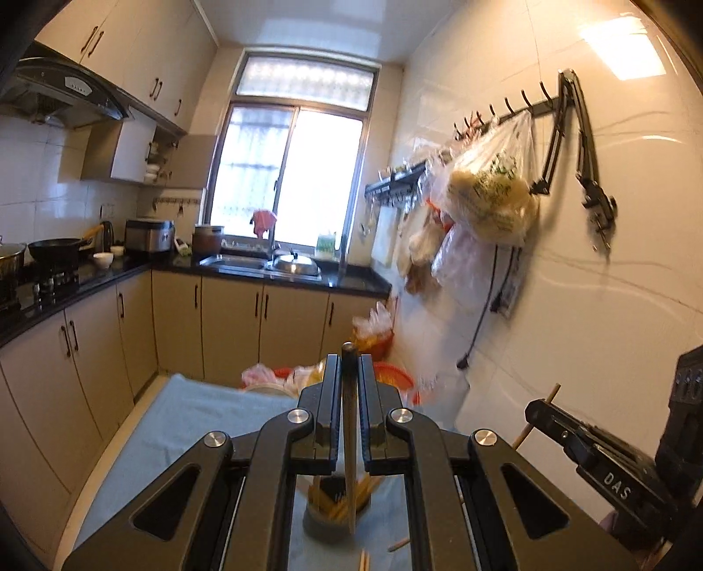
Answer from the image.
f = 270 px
distance to the blue cloth located at (193, 417) minus distance to the spot at (454, 449) (inches):
14.6
the spot at (237, 185)/the grey cup located at (334, 518) farther from lens:
spot at (237, 185)
estimated depth of the spot at (361, 348) (inches):
52.2
which nearer the spot at (450, 142) vs the spot at (217, 402):
spot at (217, 402)
range to the spot at (265, 396) (inches):
22.6
measured depth of the spot at (220, 243) (inches):
67.5
3D dist the spot at (217, 402) to the grey cup located at (334, 518) (inches):
15.0
